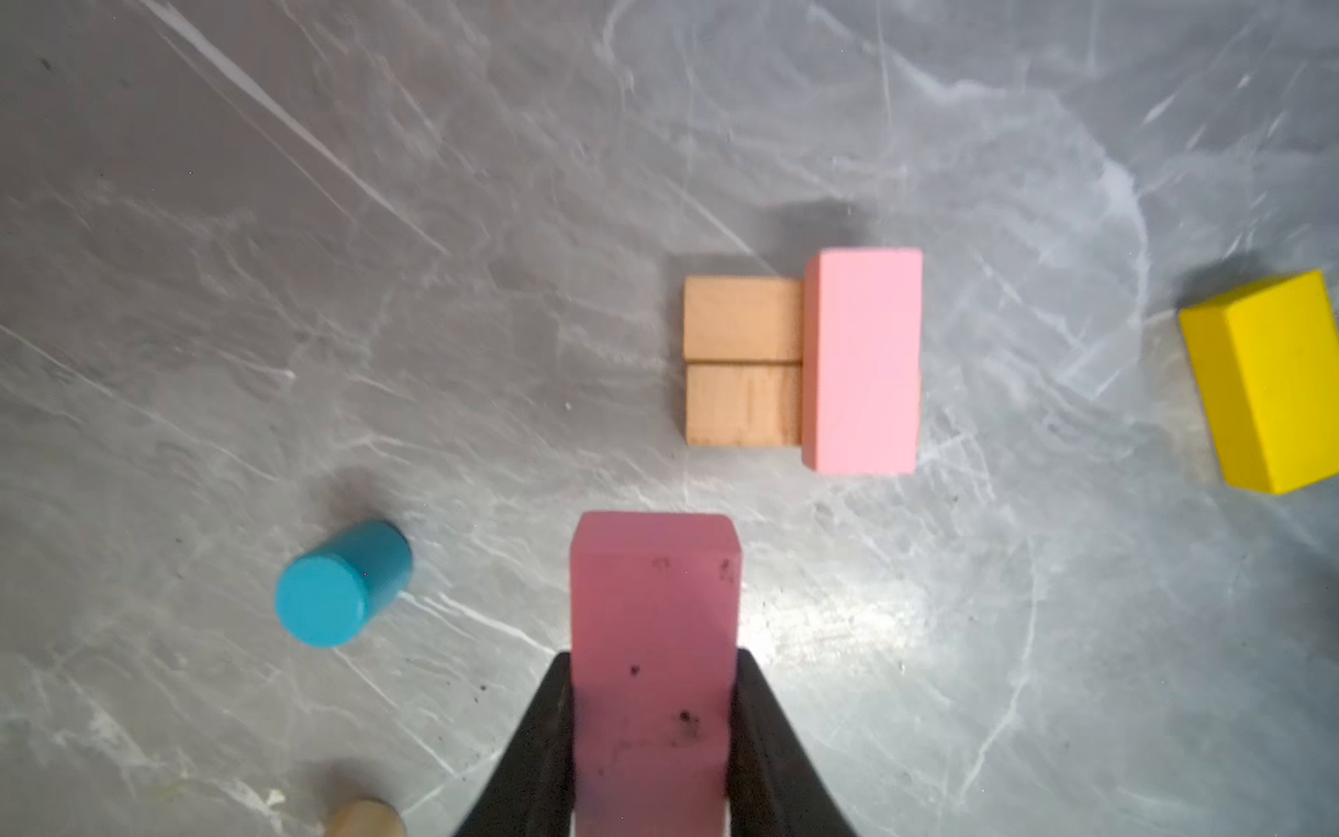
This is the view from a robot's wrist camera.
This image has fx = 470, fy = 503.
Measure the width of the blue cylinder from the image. 26 mm.
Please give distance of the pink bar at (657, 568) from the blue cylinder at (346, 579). 117 mm.
